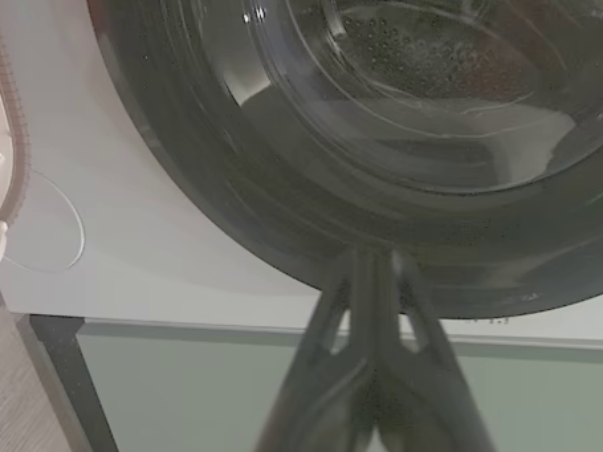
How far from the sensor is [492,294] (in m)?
0.516

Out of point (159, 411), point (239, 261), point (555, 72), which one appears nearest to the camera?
point (555, 72)

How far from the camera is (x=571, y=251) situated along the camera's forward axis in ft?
1.590

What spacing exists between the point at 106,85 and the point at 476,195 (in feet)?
1.029

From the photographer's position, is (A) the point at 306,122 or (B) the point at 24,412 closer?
(A) the point at 306,122

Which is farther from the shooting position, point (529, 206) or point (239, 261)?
point (239, 261)

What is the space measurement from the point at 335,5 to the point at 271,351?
352 millimetres

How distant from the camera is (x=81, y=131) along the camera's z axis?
587mm

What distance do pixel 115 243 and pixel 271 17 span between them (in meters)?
0.266

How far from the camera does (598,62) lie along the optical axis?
17.43 inches

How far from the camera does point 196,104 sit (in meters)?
0.493

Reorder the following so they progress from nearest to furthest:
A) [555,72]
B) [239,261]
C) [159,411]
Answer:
[555,72], [239,261], [159,411]

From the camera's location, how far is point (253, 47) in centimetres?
51.2

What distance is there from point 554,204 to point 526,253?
0.149ft

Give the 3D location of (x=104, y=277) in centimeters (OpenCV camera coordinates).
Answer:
(-19.1, 5.1, 66.8)

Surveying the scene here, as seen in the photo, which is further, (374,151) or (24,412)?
(24,412)

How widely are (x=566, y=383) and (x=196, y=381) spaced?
1.290 ft

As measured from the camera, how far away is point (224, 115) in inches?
19.57

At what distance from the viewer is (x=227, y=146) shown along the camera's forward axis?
1.656ft

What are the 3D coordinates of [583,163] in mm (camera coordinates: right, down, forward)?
(212, -48, 466)

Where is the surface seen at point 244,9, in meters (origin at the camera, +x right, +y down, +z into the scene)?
(-0.041, -0.163, 0.500)

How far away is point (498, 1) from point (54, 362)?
0.642m

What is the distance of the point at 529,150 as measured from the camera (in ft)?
1.582
